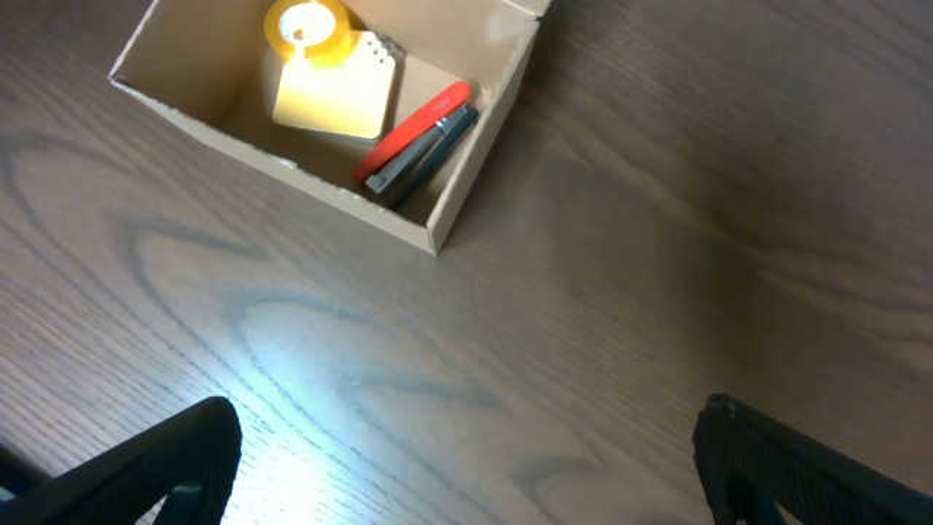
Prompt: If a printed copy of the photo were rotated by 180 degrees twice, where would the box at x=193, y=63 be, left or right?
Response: left

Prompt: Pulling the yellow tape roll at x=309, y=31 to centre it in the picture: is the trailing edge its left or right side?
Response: left

